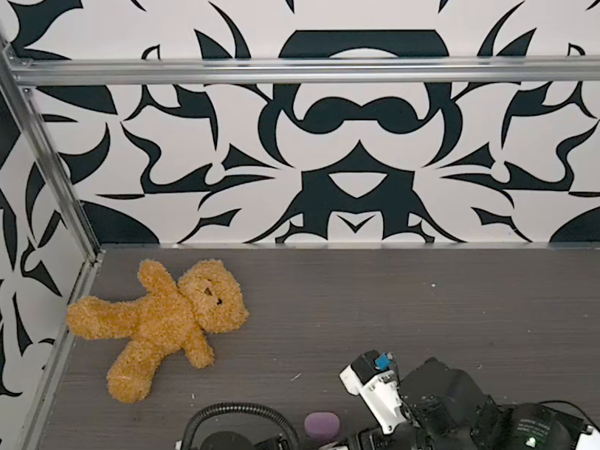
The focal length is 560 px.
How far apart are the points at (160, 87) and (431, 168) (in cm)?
54.0
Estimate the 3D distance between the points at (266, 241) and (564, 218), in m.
0.666
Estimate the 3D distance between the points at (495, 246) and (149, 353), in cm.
78.7
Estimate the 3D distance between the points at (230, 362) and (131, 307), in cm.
20.5
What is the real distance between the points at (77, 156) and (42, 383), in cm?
44.7
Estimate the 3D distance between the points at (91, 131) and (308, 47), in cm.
43.8
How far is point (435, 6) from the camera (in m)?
0.894
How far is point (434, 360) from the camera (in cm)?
55.5
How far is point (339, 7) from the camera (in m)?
0.896
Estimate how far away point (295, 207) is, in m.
1.212
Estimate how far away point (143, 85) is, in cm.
98.9
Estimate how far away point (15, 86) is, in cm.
95.6
